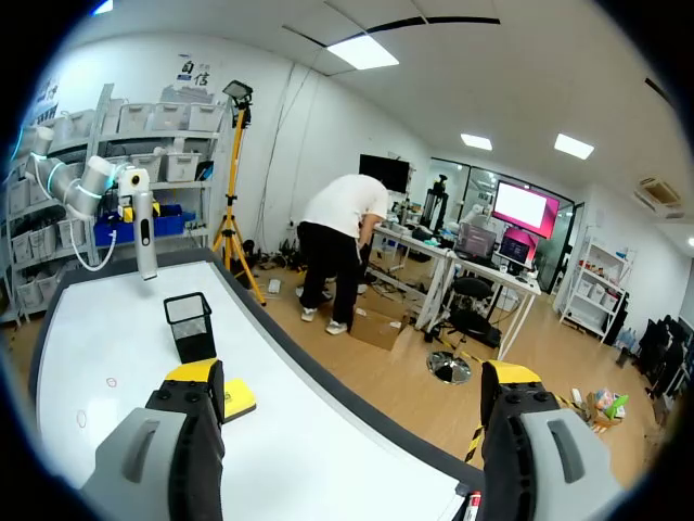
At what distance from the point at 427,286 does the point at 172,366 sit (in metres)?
3.039

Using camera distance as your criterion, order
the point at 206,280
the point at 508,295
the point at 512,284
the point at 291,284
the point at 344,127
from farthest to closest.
the point at 344,127, the point at 508,295, the point at 291,284, the point at 512,284, the point at 206,280

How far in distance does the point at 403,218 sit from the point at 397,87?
2220 millimetres

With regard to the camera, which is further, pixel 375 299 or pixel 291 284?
pixel 291 284

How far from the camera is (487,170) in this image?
4.582 meters

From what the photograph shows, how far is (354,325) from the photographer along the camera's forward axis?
5.386 ft

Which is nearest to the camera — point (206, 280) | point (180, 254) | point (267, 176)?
point (206, 280)

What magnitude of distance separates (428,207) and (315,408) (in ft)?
14.234

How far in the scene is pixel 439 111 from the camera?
297.5 centimetres

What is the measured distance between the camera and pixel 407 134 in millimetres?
4252

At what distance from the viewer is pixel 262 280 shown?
222.8 centimetres

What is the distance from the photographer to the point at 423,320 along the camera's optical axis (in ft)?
6.233

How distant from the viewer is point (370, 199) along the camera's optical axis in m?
1.404

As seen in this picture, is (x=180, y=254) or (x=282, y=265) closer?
(x=180, y=254)

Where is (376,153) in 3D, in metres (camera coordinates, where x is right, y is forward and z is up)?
(0.439, 3.785, 2.028)

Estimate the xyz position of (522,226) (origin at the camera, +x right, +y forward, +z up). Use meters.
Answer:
(1.465, 1.561, 0.339)

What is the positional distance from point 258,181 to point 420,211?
352.5 centimetres

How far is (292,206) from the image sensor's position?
2.900 m

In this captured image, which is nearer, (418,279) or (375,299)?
(375,299)

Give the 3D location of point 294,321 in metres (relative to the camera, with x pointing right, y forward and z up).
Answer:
(-0.459, 1.730, -0.443)

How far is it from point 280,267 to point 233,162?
1384 mm

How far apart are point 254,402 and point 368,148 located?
157.52 inches

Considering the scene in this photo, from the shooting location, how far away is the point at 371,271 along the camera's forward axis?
257.0cm
